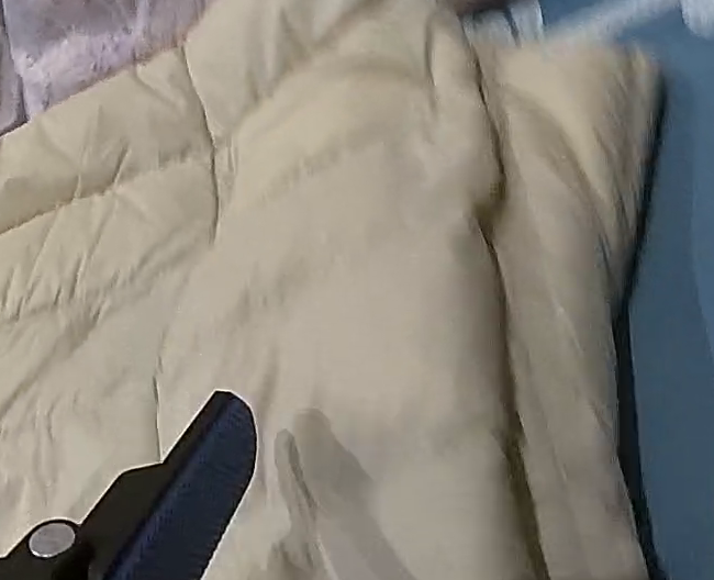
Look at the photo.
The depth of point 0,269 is 0.239 m.
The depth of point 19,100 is 0.361 m.
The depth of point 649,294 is 0.150 m.
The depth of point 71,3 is 0.275 m.
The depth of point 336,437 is 0.126 m.
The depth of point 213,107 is 0.220 m.
